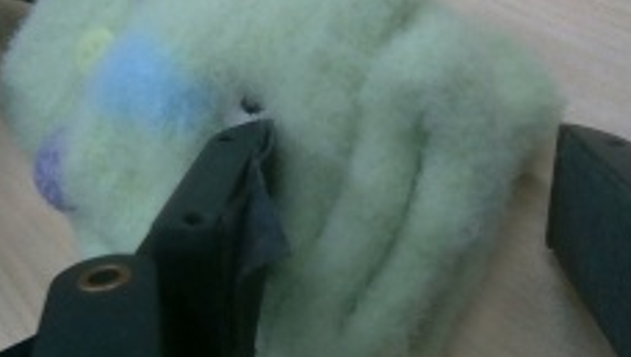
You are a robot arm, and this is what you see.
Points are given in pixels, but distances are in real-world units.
How far are point (444, 17) and point (527, 98) from each other?
Answer:
19 mm
Give me the range from the camera to point (527, 98).
[A] 94 mm
[B] 347 mm
[C] 180 mm
Answer:
A
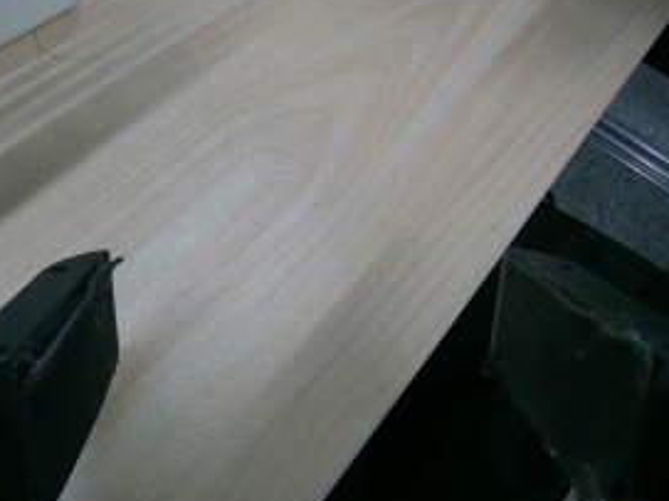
How far are point (1, 344) and point (28, 238) from each other?
[A] 65 mm
[B] 37 mm
Answer:
A
Give me the range from the camera to point (206, 447).
[A] 170 mm
[B] 106 mm
[C] 67 mm
[D] 271 mm
Answer:
B
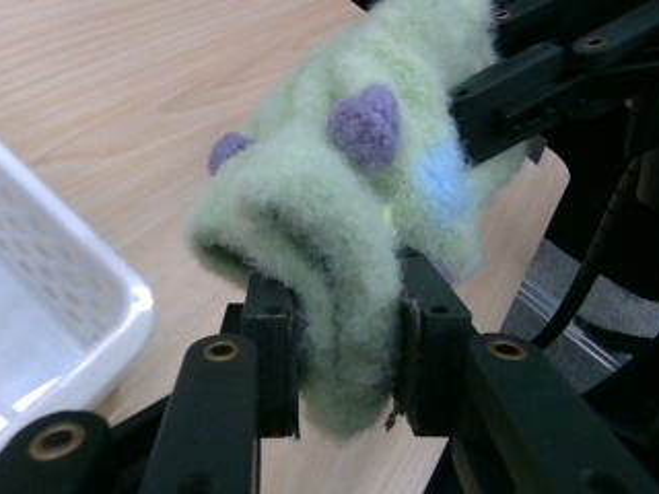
How far are point (95, 266) and point (435, 328) from each other?
[A] 108 mm
[B] 192 mm
[C] 61 mm
[D] 34 mm
Answer:
A
Give me the range from the camera to point (412, 297).
[A] 79 mm
[B] 49 mm
Answer:
A
